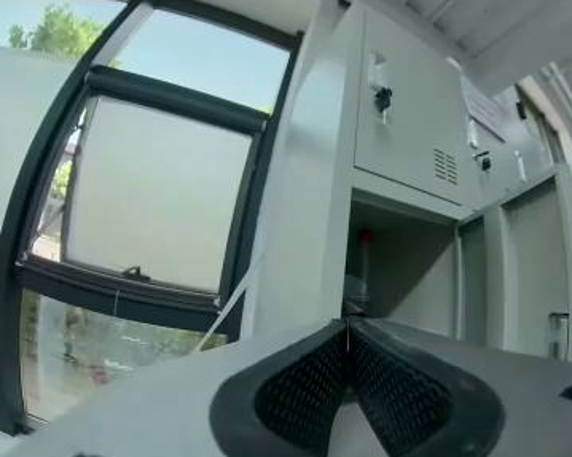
What's the camera's distance to pixel column 223, row 51? Answer: about 43.7 inches
Who's closer to the camera, pixel column 206, row 109 or pixel column 434, row 328? Answer: pixel column 434, row 328
From the camera's point of view, is pixel column 411, row 46 or pixel column 376, row 295 farther away? Answer: pixel column 376, row 295
How far does the camera sit from pixel column 126, row 257? Answer: about 37.8 inches
What depth would a depth sensor at the camera report for pixel column 238, row 179? Answer: about 42.7 inches
